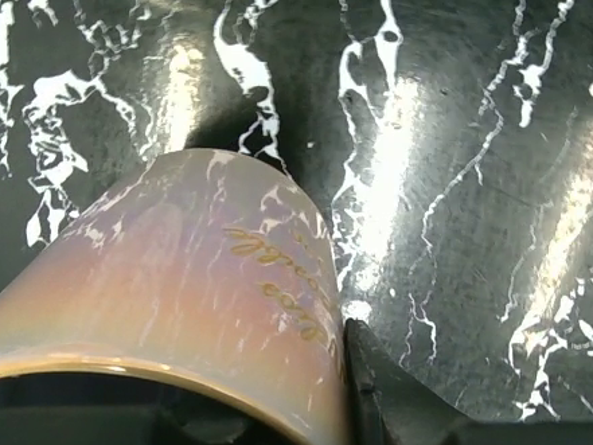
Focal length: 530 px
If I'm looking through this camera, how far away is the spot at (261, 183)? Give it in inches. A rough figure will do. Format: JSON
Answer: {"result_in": 6}
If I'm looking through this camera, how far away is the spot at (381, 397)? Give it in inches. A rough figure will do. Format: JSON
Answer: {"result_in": 3}
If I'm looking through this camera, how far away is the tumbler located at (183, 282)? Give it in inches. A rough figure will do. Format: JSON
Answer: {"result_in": 4}
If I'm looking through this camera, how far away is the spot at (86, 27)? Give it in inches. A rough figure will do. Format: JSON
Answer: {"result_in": 9}
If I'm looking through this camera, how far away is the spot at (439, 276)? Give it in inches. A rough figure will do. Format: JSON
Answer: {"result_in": 10}
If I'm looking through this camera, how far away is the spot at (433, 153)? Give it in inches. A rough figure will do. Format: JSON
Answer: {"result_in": 10}
